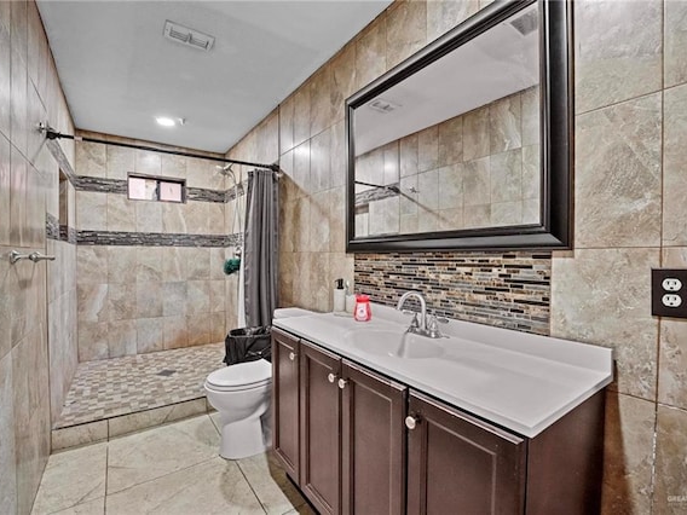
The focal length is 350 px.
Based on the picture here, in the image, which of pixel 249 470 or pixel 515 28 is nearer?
pixel 515 28

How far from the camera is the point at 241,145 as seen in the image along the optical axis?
13.0ft

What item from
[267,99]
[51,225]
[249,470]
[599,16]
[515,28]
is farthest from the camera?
[267,99]

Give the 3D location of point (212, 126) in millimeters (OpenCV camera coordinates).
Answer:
(-1332, -1336, 3537)

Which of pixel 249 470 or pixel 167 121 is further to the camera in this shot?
pixel 167 121

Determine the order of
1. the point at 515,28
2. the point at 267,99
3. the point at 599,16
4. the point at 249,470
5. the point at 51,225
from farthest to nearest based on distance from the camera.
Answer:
the point at 267,99, the point at 51,225, the point at 249,470, the point at 515,28, the point at 599,16

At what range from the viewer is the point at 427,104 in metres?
1.64

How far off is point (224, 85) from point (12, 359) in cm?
220

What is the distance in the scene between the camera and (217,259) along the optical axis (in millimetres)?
4377

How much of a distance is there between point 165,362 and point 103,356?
0.71 meters

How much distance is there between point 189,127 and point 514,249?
3.45m

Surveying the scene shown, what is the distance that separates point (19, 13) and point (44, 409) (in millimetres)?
2025

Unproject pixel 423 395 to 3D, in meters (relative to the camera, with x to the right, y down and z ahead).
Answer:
(0.22, 0.38, 0.95)

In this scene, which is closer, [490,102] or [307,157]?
[490,102]

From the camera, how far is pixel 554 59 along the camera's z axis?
1.13 m

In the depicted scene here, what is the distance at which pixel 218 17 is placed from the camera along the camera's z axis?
1948 millimetres

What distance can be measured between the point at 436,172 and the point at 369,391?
1.00 metres

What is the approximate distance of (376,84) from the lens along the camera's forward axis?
6.19 ft

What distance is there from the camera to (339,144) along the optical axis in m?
2.25

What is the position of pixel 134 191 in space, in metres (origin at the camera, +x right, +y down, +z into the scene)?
(-2.39, -0.76, 4.01)

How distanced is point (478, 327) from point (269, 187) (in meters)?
2.13

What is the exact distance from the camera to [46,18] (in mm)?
1986

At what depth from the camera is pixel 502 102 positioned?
1.31m
